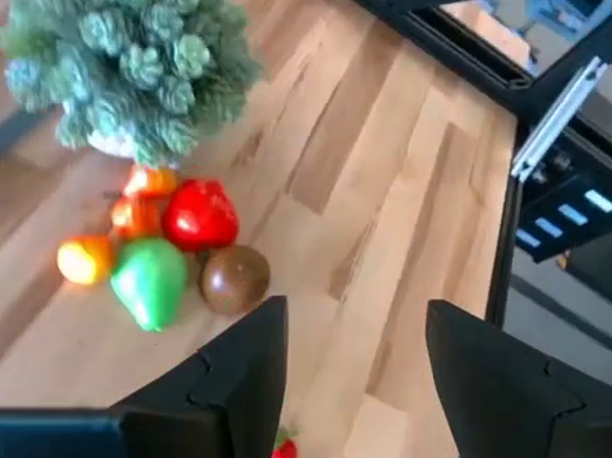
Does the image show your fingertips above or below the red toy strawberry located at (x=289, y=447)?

above

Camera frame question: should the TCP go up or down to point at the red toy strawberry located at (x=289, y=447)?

down

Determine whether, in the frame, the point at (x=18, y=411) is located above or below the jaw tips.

below

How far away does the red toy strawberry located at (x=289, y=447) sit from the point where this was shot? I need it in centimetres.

28.0 cm

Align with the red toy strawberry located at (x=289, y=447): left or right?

left

